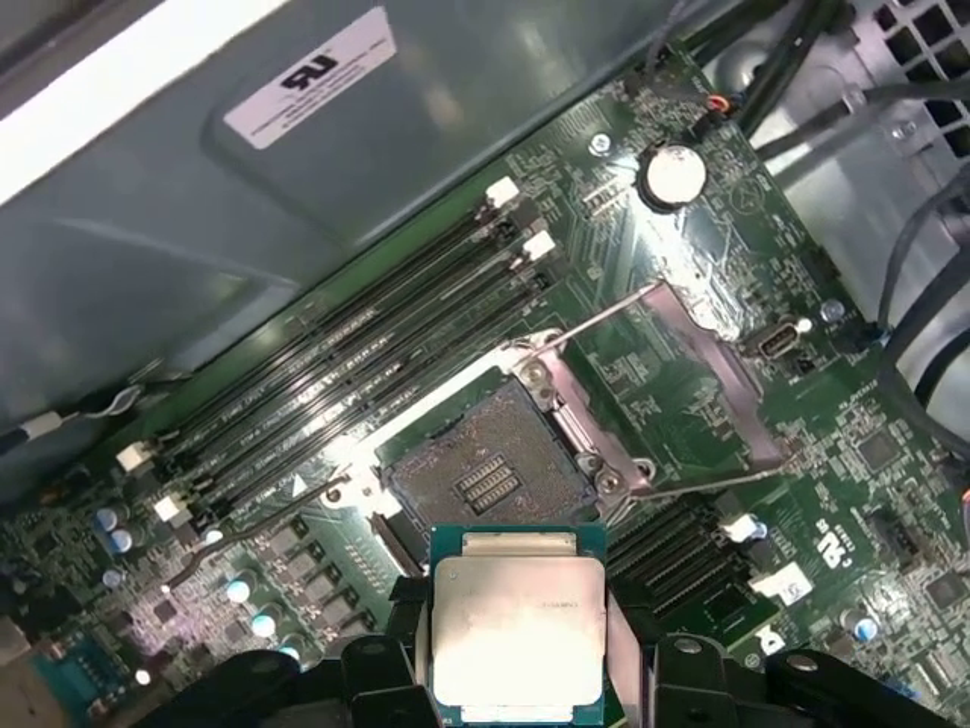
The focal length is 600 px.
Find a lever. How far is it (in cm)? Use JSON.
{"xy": [599, 319], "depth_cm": 21.2}
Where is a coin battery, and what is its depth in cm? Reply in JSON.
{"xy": [675, 173], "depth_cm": 20.4}
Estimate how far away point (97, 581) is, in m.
0.215
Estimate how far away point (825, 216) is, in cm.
22.5
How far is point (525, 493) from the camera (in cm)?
21.2
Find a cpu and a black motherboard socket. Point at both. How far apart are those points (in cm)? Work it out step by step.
Cpu: pixel (519, 628), depth ~ 14.4 cm
Black motherboard socket: pixel (488, 472), depth ~ 21.3 cm
Gap in the image plane ~ 2.7 cm
Depth gap = 21.3 - 14.4 = 6.9 cm
Distance = sqrt(gap in the image plane**2 + depth gap**2) = sqrt(2.7**2 + 6.9**2) = 7.4 cm
